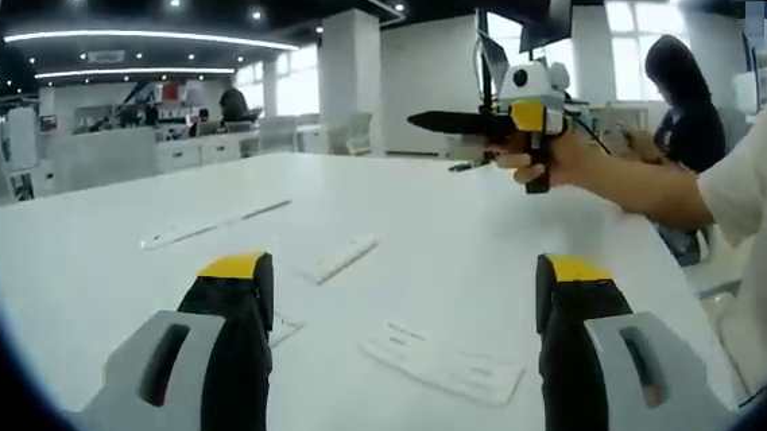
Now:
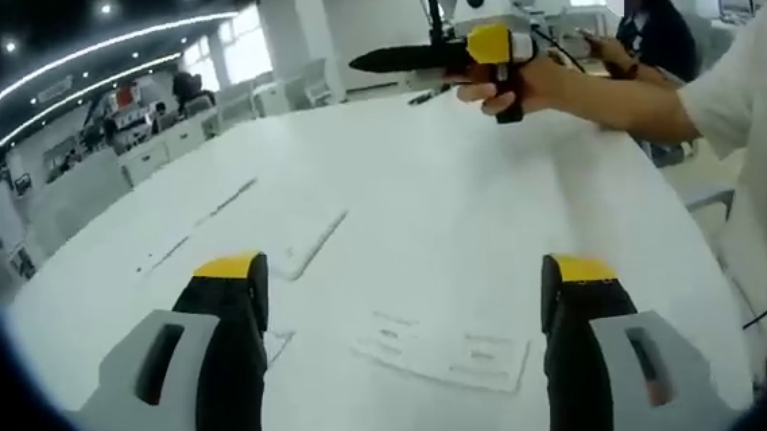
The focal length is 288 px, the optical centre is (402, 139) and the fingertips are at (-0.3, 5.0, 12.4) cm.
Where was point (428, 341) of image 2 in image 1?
[433, 353]
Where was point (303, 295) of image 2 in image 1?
[324, 298]
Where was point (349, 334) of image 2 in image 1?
[361, 336]
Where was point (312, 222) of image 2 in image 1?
[342, 244]
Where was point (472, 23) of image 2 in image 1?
[515, 99]
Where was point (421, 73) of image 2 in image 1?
[465, 139]
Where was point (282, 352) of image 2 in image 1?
[289, 338]
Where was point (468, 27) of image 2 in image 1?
[511, 101]
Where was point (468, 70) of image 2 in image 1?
[507, 141]
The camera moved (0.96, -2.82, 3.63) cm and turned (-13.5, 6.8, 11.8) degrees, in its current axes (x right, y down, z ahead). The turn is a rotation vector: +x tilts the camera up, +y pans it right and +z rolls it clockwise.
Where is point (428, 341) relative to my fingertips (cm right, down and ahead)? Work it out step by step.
In image 1: (433, 353)
Lens distortion: large, but it has little effect on this depth
With the camera's turn undone = (433, 353) rotated by (13.5, -6.8, -11.8) degrees = (428, 255)
Disparity in y = 255 − 341 = -86 px
Pixels from centre = 255 − 139 = 116 px
Depth = (focal length × move down − pixels from centre × move ahead) / disparity = (288 × (-2.82) − 116 × 3.63) / (-86) = (-812.16 − 421.08) / (-86) = -1233.24 / (-86) = 14.3 cm
Right of the camera ≈ 1.6 cm
Down from the camera ≈ 12.4 cm
Offset = (right, down, depth) − fingertips = (1.6, 12.4, 14.3) − (-0.3, 5.0, 12.4) = (1.9, 7.4, 1.9) cm
Would closing now pinch that exact spot? no
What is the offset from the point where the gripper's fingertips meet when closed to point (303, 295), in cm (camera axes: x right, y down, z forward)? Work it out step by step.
In image 1: (324, 298)
Lens distortion: large, but it has little effect on this depth
With the camera's turn undone = (324, 298) rotated by (13.5, -6.8, -11.8) degrees = (322, 237)
Disparity in y = 237 − 295 = -58 px
Pixels from centre = 237 − 139 = 98 px
Depth = (focal length × move down − pixels from centre × move ahead) / disparity = (288 × (-2.82) − 98 × 3.63) / (-58) = (-812.16 − 355.74) / (-58) = -1167.9 / (-58) = 20.1 cm
Right of the camera ≈ -8.2 cm
Down from the camera ≈ 12.9 cm
Offset = (right, down, depth) − fingertips = (-8.2, 12.9, 20.1) − (-0.3, 5.0, 12.4) = (-7.9, 7.9, 7.7) cm
Would closing now pinch that exact spot? no
